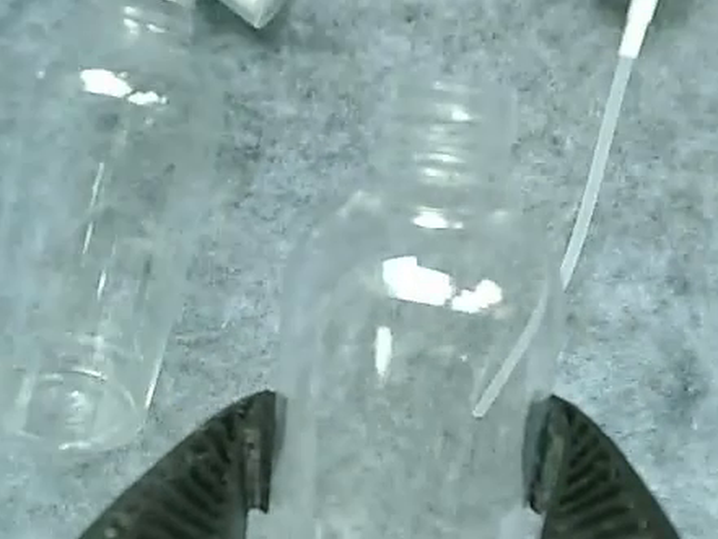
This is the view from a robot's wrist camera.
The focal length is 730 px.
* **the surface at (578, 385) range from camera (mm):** 191
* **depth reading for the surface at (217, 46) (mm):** 180
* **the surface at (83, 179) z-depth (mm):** 192
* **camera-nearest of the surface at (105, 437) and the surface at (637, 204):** surface at (637, 204)
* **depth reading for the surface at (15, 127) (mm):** 190
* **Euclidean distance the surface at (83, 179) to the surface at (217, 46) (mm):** 49
